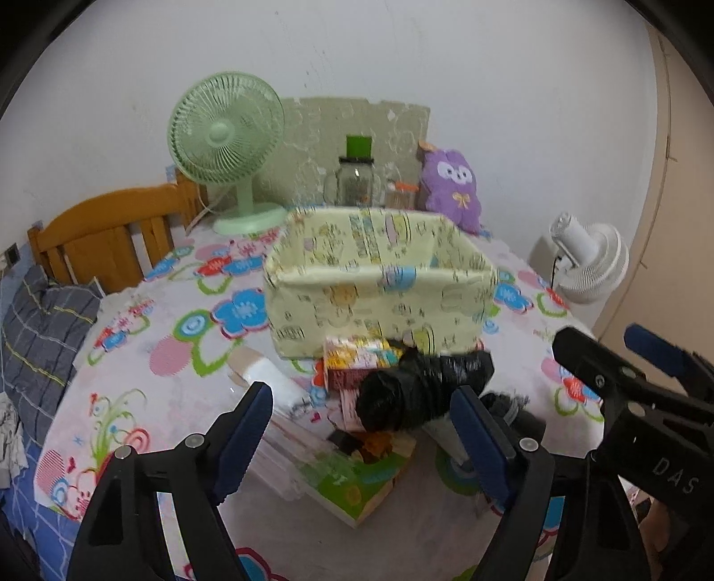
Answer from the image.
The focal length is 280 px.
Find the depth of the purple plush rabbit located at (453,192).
54.7 centimetres

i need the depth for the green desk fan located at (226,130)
33.5 centimetres

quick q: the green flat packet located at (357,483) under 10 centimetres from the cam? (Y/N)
N

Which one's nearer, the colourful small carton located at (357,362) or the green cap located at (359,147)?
the colourful small carton

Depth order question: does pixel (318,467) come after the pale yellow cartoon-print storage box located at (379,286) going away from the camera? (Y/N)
N

